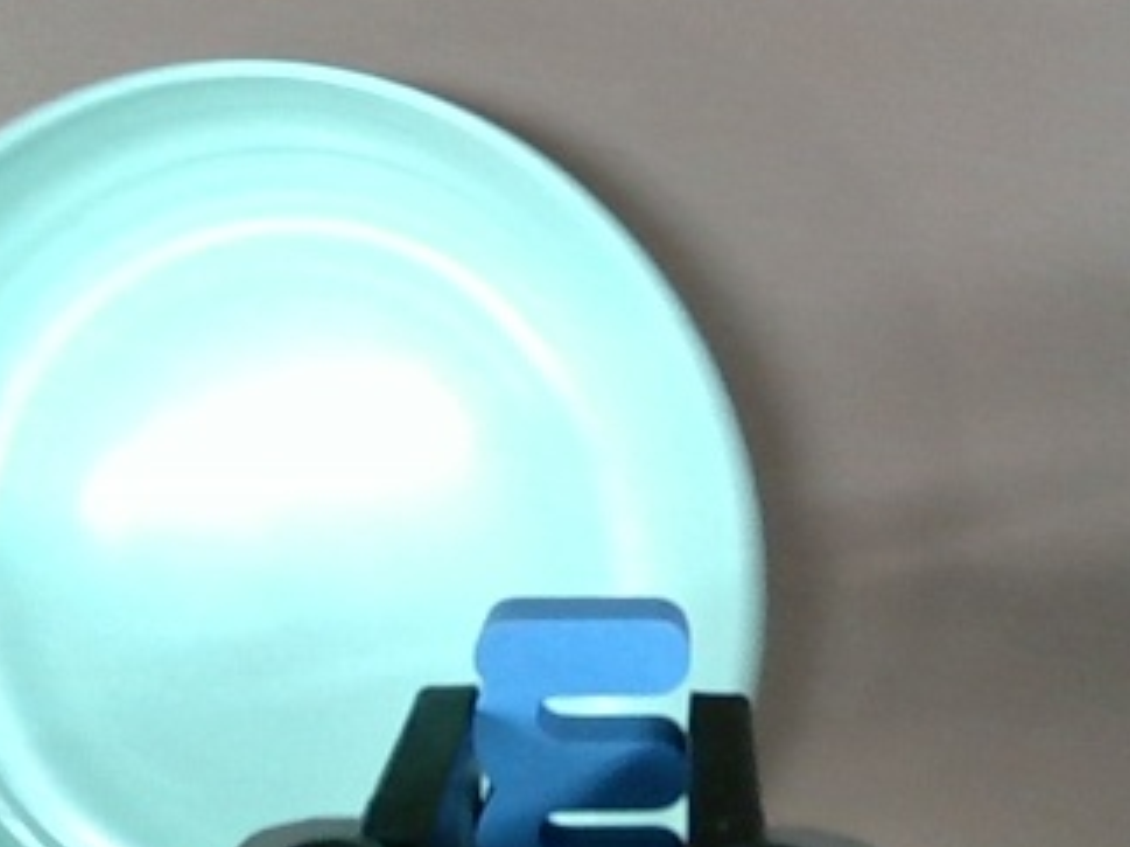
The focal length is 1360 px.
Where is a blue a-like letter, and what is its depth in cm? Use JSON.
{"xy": [551, 649], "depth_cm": 14.4}
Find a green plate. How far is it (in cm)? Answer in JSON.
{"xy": [246, 372], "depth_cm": 28.1}
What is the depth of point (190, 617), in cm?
28.0
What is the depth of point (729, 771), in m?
0.14
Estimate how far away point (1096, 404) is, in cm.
26.9
